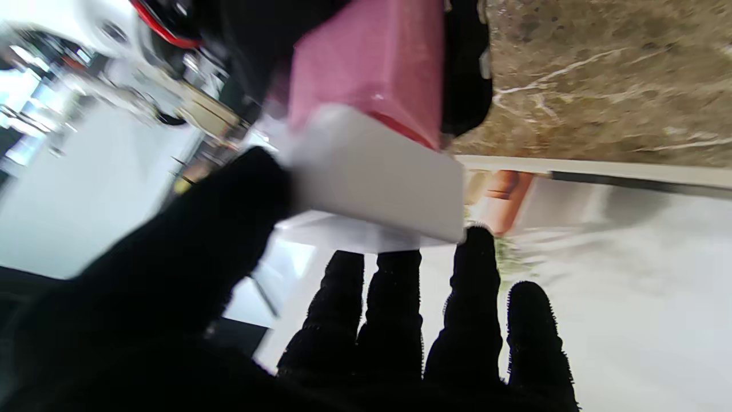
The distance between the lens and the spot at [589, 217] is 556 millimeters.
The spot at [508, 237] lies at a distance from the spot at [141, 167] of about 3303 millimeters.
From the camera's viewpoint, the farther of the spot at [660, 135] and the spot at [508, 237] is the spot at [508, 237].
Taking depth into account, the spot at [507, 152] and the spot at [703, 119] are 289 millimeters apart.
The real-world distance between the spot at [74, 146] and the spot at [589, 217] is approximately 3770 millimeters.
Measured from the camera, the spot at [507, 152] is 607 millimeters away.
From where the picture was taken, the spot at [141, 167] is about 2869 millimeters away.
